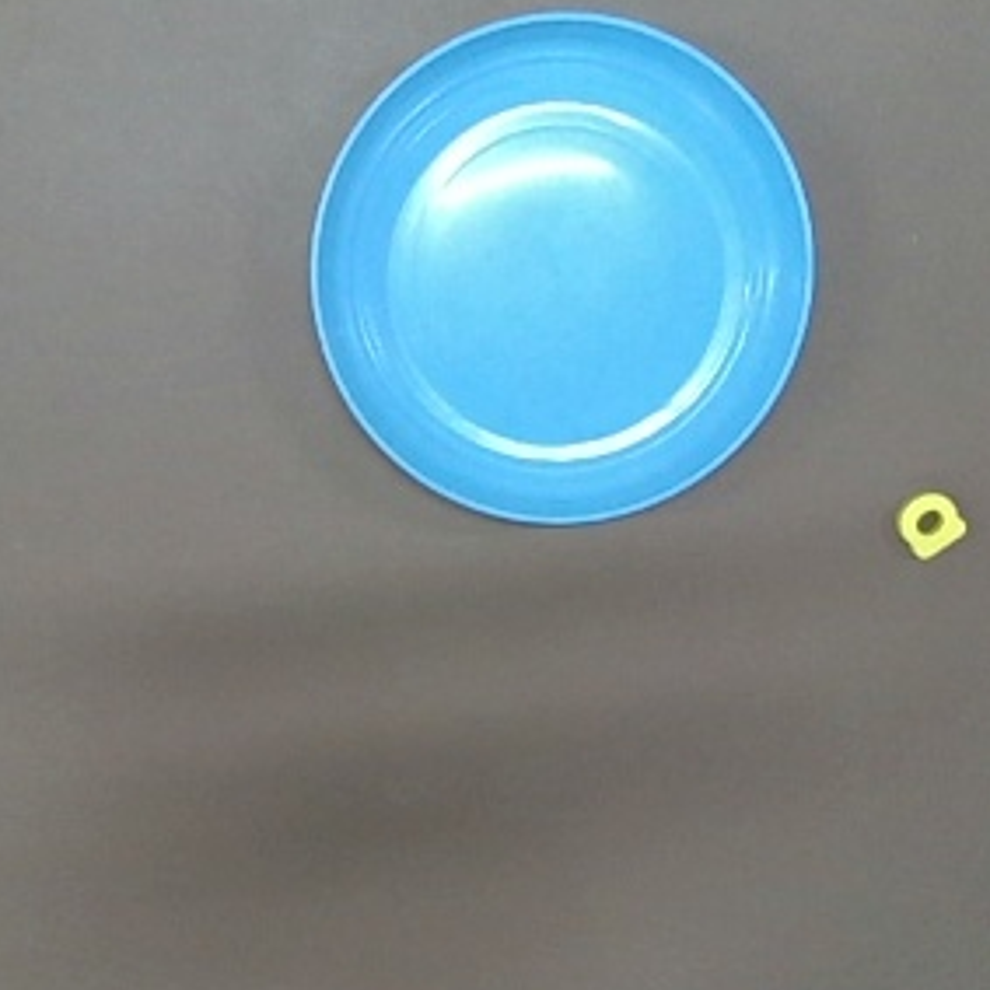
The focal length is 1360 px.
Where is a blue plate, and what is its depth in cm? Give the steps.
Position in the image: (564, 253)
Endpoints: (563, 15), (563, 522)
Span in pixels = 522 - 15 = 507 px
Real span ≈ 19.7 cm
Depth = focal length * real span / span in pixels = 1360 * 19.7 / 507 = 52.8 cm
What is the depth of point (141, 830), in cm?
59.4
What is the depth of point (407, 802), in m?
0.594
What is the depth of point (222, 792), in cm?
59.2
